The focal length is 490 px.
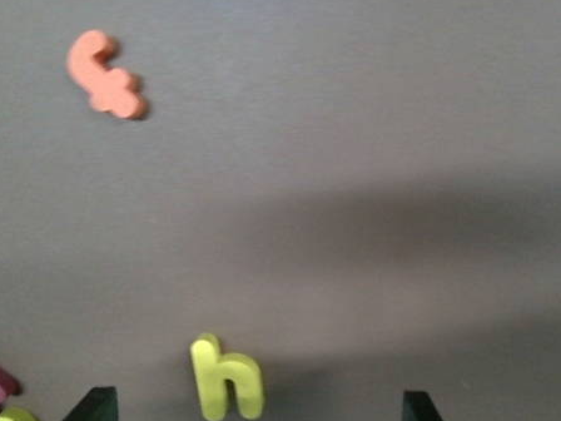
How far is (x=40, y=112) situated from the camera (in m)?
0.183

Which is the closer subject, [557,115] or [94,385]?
[557,115]

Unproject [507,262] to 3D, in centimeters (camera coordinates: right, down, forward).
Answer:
(8.2, 1.9, 17.2)

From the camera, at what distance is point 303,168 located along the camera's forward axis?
17.6 cm

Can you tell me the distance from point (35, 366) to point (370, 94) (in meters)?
0.170

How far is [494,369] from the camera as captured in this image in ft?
0.583

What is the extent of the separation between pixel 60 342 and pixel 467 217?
0.165 metres

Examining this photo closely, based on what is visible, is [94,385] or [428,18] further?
[94,385]

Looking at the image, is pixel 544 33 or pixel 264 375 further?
pixel 264 375

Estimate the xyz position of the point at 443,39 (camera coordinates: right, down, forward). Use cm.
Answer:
(5.6, -5.8, 16.5)

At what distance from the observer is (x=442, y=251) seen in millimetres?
174

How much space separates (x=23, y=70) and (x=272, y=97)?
0.093 meters

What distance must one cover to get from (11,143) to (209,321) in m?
0.101

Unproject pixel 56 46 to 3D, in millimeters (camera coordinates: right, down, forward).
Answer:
(-81, -59, 179)

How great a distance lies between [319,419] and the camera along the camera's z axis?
18.8 centimetres

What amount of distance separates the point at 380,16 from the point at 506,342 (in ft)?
0.414

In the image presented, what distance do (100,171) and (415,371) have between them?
5.55 inches

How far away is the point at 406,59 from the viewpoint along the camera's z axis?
0.167 meters

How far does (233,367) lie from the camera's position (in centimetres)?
18.0

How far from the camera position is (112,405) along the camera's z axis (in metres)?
0.145

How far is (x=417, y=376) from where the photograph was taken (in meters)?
0.181
